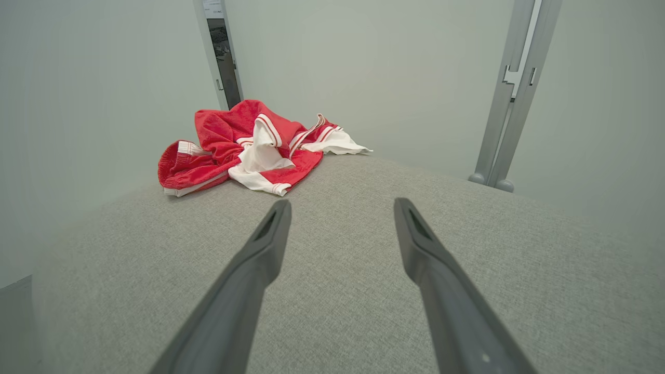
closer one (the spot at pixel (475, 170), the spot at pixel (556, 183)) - The spot at pixel (556, 183)
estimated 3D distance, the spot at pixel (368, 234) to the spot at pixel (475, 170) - 52.7 cm
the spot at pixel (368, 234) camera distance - 28.4 cm
